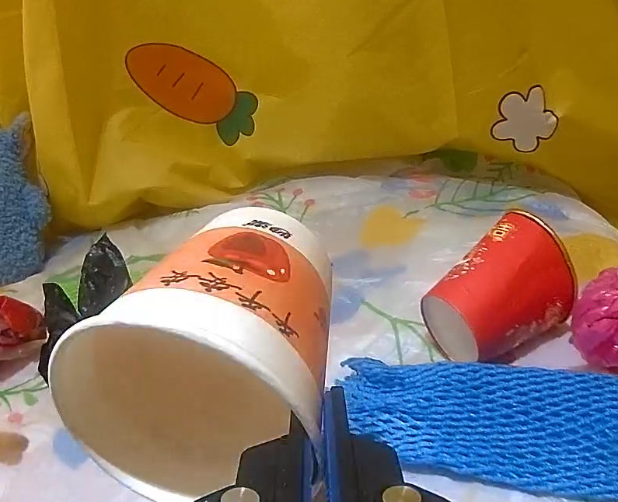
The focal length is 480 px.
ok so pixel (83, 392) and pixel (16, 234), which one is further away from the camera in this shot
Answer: Pixel (16, 234)
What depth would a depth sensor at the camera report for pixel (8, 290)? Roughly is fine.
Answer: 44 cm
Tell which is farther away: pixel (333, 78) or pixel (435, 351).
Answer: Pixel (333, 78)
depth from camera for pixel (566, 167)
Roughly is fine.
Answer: 43 cm
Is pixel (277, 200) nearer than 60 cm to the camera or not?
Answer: Yes
